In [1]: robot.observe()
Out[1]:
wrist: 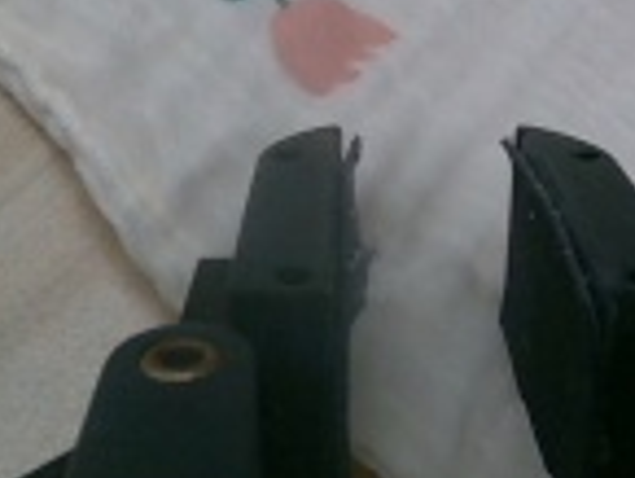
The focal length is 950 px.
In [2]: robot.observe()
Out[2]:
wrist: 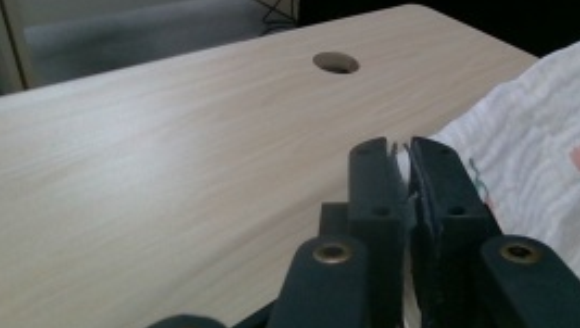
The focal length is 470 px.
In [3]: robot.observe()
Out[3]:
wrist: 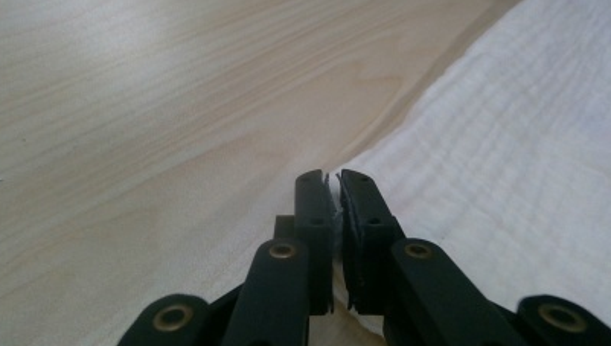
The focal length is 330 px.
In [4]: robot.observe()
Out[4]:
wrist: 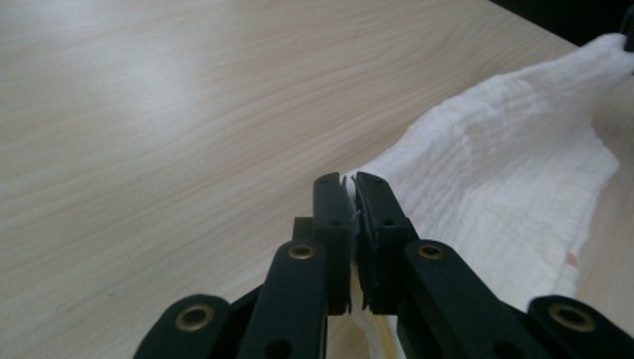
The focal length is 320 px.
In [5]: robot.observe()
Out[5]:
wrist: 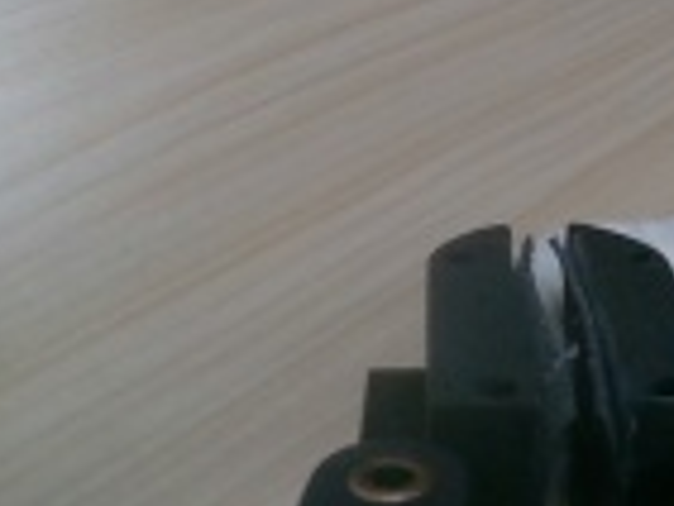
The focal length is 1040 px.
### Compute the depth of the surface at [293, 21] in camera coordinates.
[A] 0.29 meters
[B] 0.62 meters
[A] 0.29 meters

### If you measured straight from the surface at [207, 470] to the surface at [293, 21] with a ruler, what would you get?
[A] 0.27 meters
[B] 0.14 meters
[B] 0.14 meters

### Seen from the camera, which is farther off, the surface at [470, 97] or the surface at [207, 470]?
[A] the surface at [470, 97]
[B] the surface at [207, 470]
[A] the surface at [470, 97]

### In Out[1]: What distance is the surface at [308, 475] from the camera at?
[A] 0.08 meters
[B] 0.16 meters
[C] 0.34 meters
[A] 0.08 meters

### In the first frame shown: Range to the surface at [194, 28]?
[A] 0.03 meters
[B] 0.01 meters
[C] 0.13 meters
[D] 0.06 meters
[C] 0.13 meters

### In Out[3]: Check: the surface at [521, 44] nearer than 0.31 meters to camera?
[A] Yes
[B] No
[A] Yes

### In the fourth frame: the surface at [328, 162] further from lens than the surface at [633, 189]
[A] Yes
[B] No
[B] No

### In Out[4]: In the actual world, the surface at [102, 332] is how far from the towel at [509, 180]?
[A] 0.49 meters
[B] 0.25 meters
[B] 0.25 meters

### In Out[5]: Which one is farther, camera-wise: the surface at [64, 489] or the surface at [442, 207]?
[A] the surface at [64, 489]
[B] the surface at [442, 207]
[B] the surface at [442, 207]

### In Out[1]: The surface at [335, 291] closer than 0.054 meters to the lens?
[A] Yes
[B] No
[B] No

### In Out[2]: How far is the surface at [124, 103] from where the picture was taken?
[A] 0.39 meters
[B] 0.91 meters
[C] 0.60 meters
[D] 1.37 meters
[A] 0.39 meters

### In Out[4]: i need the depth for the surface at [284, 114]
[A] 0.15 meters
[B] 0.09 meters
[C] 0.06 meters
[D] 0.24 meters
[D] 0.24 meters

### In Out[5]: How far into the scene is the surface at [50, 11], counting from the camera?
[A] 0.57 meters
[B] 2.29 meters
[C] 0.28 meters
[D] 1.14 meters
[C] 0.28 meters

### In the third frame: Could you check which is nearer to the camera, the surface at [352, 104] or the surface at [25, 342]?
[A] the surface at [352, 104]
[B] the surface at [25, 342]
[B] the surface at [25, 342]

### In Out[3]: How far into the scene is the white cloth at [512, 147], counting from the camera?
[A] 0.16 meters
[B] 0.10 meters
[A] 0.16 meters

